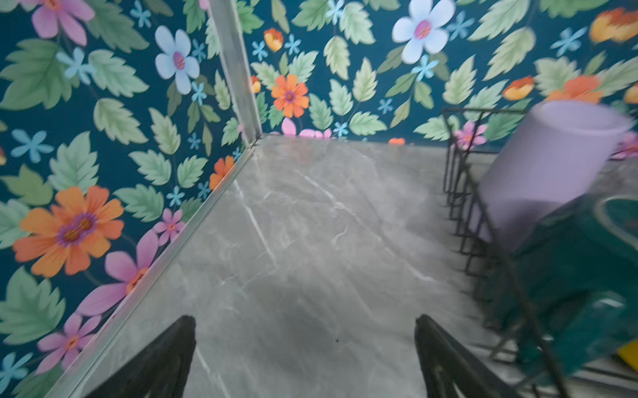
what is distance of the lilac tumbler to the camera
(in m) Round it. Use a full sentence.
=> The camera is separated from the lilac tumbler by 0.19 m.
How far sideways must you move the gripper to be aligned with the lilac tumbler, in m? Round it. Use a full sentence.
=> The left/right gap between the gripper fingers and the lilac tumbler measures 0.21 m to the right.
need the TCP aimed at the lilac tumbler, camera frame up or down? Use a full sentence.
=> In the gripper's camera frame, the direction toward the lilac tumbler is up.
